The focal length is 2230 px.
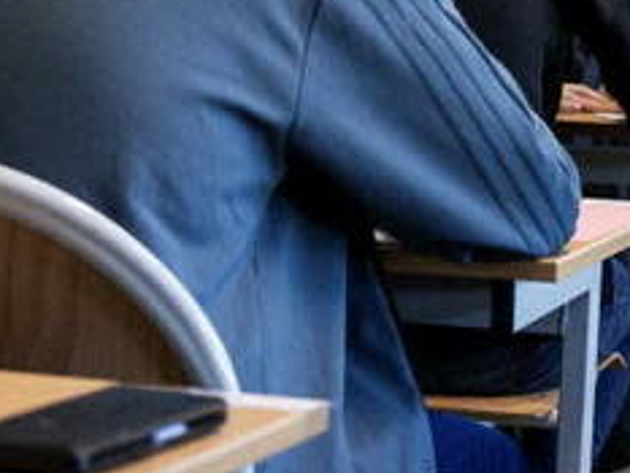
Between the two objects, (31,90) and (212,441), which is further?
(31,90)

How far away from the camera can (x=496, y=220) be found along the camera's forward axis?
1632 mm

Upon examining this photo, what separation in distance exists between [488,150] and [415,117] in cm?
7

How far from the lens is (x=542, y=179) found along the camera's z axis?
1.66m

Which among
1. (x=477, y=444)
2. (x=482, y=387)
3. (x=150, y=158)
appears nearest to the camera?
(x=150, y=158)

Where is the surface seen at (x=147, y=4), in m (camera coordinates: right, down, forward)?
(-0.11, -0.15, 1.47)

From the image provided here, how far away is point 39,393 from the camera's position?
1133mm

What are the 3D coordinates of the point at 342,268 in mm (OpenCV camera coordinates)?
(20, 23, 1601)

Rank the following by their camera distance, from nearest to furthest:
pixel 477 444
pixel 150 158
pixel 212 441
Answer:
pixel 212 441 → pixel 150 158 → pixel 477 444

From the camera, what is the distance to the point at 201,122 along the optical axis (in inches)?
57.6

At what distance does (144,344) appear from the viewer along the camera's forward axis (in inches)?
51.2

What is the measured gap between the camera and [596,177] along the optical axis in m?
2.73

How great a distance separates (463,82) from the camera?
156cm

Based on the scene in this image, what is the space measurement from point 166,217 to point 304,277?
15 centimetres

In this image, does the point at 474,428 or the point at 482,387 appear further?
the point at 482,387

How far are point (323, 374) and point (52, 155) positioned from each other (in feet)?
0.80

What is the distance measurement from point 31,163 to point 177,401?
0.45 m

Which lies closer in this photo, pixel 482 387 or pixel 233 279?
pixel 233 279

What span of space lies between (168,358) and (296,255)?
284mm

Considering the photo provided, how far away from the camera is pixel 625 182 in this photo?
2.69 metres

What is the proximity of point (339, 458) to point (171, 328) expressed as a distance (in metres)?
0.28

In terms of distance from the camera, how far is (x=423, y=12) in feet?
5.09

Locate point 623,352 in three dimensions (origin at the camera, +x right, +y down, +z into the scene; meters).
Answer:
(0.36, 0.14, 2.60)
